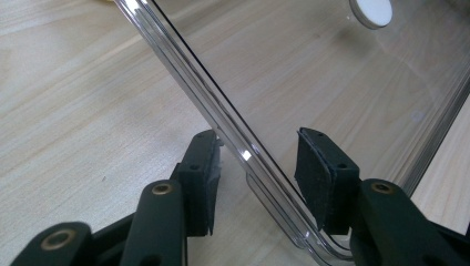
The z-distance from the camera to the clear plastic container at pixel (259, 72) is 162 mm.
